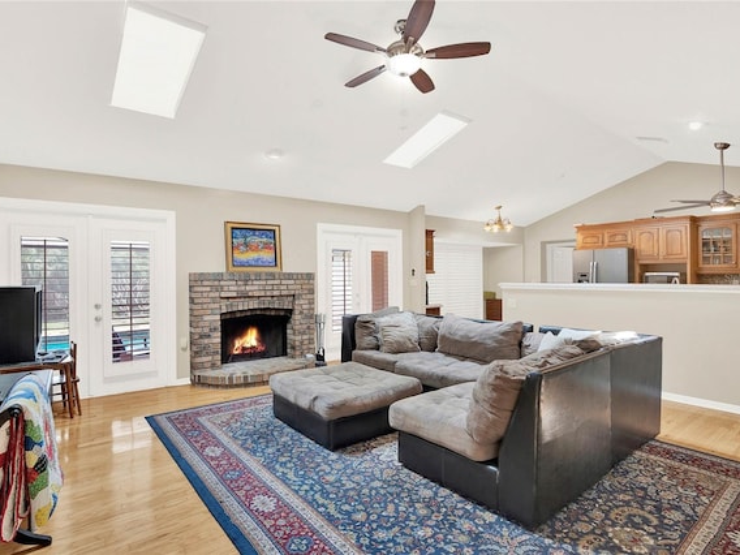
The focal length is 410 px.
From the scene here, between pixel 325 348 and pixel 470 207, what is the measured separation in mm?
3735

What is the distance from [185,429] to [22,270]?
2413 millimetres

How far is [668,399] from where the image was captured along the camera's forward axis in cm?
445

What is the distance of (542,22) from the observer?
9.72 ft

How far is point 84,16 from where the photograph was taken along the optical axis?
255 centimetres

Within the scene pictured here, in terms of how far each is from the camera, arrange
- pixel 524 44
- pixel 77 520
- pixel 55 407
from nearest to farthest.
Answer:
1. pixel 77 520
2. pixel 524 44
3. pixel 55 407

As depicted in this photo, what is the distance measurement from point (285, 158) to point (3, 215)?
289 cm

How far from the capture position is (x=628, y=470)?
2.81 m

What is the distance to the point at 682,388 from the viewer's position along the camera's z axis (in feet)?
14.4

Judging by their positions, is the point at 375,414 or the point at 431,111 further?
the point at 431,111

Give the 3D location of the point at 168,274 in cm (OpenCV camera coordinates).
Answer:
(-243, -4, 484)

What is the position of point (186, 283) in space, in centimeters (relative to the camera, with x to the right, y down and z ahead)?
(-226, 7, 496)

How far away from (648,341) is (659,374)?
0.41m

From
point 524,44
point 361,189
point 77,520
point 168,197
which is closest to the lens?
point 77,520

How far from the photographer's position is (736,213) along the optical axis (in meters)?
6.45

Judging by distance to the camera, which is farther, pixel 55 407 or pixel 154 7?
pixel 55 407

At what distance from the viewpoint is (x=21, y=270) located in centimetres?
398

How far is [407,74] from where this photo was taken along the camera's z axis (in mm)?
2829

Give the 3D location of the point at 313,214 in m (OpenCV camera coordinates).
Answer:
(-0.86, -0.94, 6.10)

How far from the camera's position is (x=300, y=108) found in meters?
3.95

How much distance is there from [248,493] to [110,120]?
11.0 feet

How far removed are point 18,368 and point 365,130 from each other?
13.5 feet
